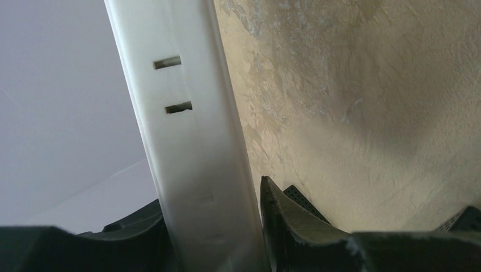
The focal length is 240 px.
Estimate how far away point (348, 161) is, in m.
0.169
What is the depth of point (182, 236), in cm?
7.3
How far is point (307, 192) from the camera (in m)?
0.243
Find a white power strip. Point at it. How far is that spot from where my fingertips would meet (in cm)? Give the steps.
Where the fingertips would meet: pixel (231, 178), depth ~ 14.8 cm
White power strip: pixel (165, 29), depth ~ 6.5 cm
Forward = object depth - fingertip depth = 6.5 - 14.8 = -8.3 cm
Right of the fingertips ~ -1.3 cm
Down from the fingertips ~ -5.3 cm
Total distance = sqrt(forward**2 + right**2 + down**2) = sqrt((-8.3)**2 + (-1.3)**2 + (-5.3)**2) = 9.9 cm
